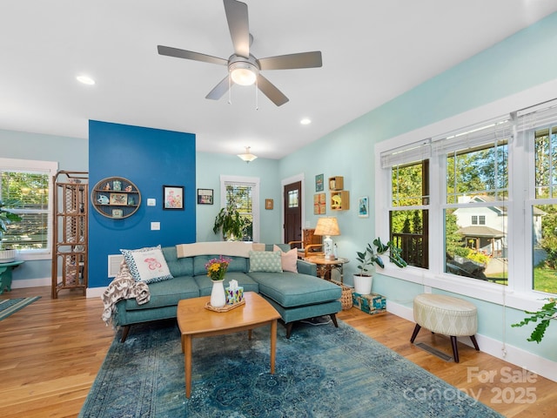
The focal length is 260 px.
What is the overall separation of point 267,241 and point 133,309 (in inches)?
159

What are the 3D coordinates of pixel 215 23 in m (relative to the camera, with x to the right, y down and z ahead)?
(-0.49, -1.45, 2.01)

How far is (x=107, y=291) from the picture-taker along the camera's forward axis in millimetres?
2598

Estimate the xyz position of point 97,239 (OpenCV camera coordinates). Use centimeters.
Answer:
(-285, 47, 405)

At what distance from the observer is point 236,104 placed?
136 inches

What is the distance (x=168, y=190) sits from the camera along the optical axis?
14.6ft

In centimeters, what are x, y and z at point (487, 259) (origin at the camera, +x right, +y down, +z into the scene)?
(204, 50, 250)

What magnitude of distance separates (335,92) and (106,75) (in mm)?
2548

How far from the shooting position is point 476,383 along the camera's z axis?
6.32 feet

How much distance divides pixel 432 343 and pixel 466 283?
681 millimetres

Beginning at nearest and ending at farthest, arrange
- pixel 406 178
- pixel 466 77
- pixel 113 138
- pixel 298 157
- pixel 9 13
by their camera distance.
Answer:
pixel 9 13 → pixel 466 77 → pixel 406 178 → pixel 113 138 → pixel 298 157

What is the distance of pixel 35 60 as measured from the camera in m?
2.47

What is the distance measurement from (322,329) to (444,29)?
119 inches

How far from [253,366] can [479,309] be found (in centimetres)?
214

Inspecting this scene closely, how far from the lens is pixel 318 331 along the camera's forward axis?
280 cm

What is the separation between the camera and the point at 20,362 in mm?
2205

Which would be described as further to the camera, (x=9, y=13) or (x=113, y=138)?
(x=113, y=138)

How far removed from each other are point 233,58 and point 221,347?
253cm

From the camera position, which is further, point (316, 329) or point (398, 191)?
point (398, 191)

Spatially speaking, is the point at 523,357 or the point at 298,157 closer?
the point at 523,357

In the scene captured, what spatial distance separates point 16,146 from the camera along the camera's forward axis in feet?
14.9

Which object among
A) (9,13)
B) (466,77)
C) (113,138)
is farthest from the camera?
(113,138)

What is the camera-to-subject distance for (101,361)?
221 cm
